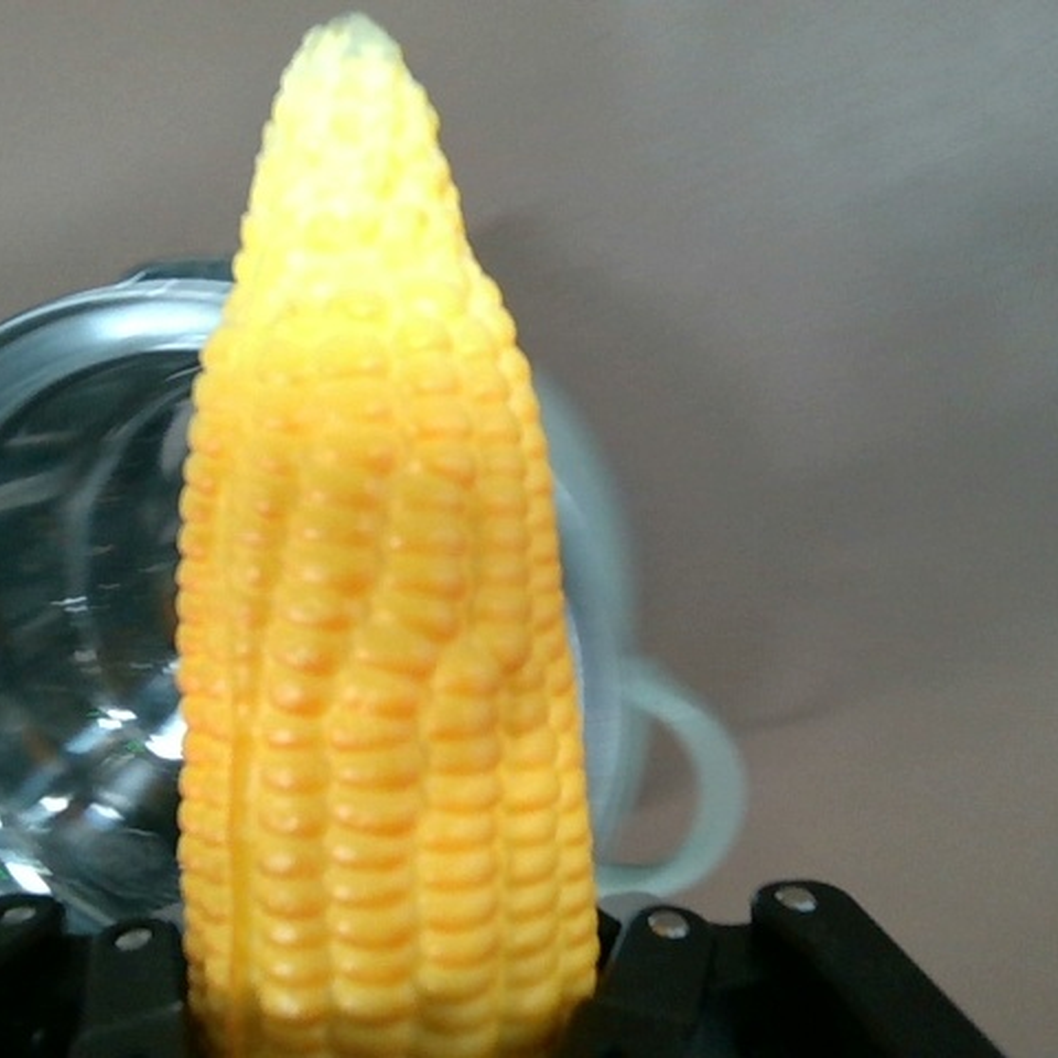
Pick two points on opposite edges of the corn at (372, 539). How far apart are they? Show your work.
Actual size: about 4.2 cm
Edges: (180, 553), (554, 527)
Size in pixels = sqrt((554 - 180)^2 + (553 - 527)^2) = 375 px
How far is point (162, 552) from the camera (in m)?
0.26
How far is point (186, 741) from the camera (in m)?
0.10
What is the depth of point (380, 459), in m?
0.09
